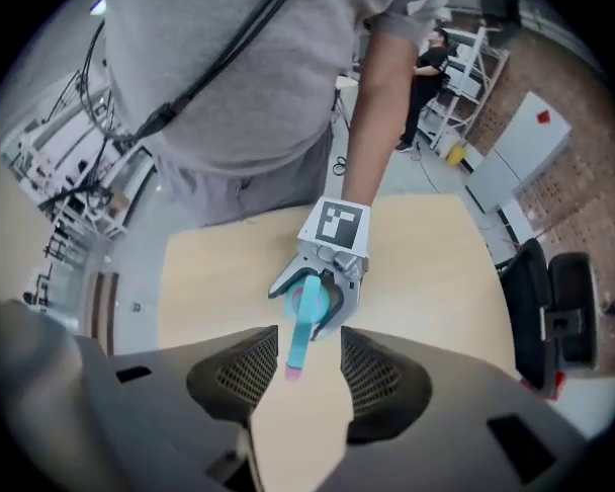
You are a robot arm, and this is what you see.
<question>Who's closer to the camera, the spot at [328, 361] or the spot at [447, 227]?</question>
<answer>spot at [328, 361]</answer>
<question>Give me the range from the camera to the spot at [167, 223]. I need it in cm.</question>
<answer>158.9</answer>
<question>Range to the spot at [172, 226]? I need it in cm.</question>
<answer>156.9</answer>
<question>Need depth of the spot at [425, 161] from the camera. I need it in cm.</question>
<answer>172.8</answer>
